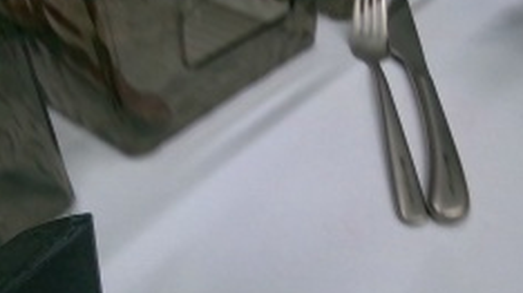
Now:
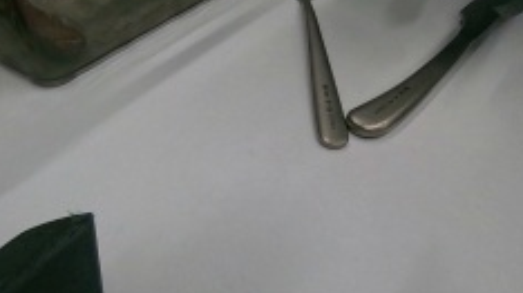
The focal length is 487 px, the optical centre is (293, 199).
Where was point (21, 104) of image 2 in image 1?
[112, 174]
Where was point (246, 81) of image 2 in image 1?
[320, 150]
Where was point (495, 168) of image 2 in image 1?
out of view
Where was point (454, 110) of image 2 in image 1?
out of view
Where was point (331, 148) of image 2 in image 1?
[408, 223]
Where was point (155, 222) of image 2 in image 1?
out of view
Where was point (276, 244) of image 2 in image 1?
out of view
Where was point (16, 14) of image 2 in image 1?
[114, 95]
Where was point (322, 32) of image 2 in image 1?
[392, 97]
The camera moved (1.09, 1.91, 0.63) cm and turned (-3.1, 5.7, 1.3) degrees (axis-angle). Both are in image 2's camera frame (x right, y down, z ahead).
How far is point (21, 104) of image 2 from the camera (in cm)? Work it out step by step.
In image 1: (112, 174)
Lens distortion: small
Corrected for the turn = (112, 174) rotated by (3.1, -5.7, -1.3) degrees = (53, 151)
Disparity in y = 151 - 104 = 47 px
Pixels from centre = 151 - 199 = -48 px
Depth = (focal length * move down - pixels from centre * move ahead) / disparity = (487 * 1.91 - (-48) * 0.63) / 47 = (930.17 - (-30.24)) / 47 = 960.41 / 47 = 20.4 cm
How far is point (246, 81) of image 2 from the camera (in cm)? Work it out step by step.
In image 1: (320, 150)
Lens distortion: small
Corrected for the turn = (320, 150) rotated by (3.1, -5.7, -1.3) degrees = (270, 123)
Disparity in y = 123 - 81 = 42 px
Pixels from centre = 123 - 199 = -76 px
Depth = (focal length * move down - pixels from centre * move ahead) / disparity = (487 * 1.91 - (-76) * 0.63) / 42 = (930.17 - (-47.88)) / 42 = 978.05 / 42 = 23.3 cm
